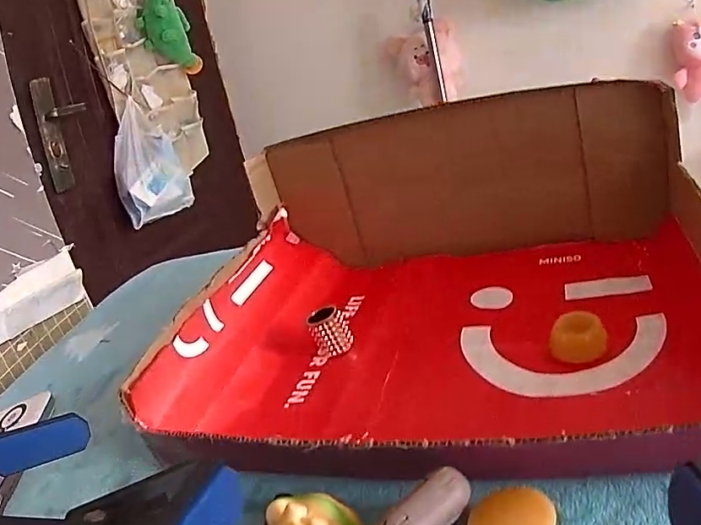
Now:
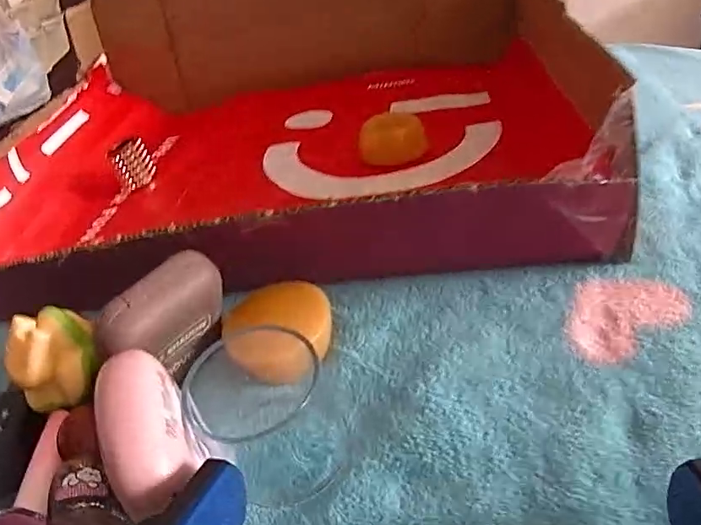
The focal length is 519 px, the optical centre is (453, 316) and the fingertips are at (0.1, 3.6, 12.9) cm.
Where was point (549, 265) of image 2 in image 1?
out of view
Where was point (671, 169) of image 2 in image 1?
out of view
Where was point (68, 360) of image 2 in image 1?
out of view
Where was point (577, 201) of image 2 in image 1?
out of view
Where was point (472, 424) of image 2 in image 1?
out of view
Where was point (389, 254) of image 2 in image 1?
[594, 464]
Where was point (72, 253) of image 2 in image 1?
[320, 445]
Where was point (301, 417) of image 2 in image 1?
out of view
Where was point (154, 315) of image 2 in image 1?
[427, 523]
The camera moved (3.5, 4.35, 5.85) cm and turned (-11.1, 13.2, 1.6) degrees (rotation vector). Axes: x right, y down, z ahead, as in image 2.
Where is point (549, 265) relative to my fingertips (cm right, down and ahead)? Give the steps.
In image 1: out of view, so can't triangulate
Depth ~ 19.4 cm
Right of the camera = (x - centre x) * depth / focal length = (549 - 453) * 19.4 / 519 = 3.6 cm
Down from the camera = (y - centre y) * depth / focal length = (265 - 316) * 19.4 / 519 = -1.9 cm
Offset = (right, down, depth) - fingertips = (3.6, -1.9, 19.4) - (0.1, 3.6, 12.9) = (3.5, -5.5, 6.5) cm
Between the fingers? no
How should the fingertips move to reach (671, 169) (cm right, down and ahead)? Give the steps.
In image 1: out of view, so can't triangulate
Depth ~ 24.4 cm
Right of the camera ~ 11.3 cm
Down from the camera ~ -7.6 cm
Offset = (right, down, depth) - fingertips = (11.3, -7.6, 24.4) - (0.1, 3.6, 12.9) = (11.2, -11.2, 11.5) cm
Between the fingers? no
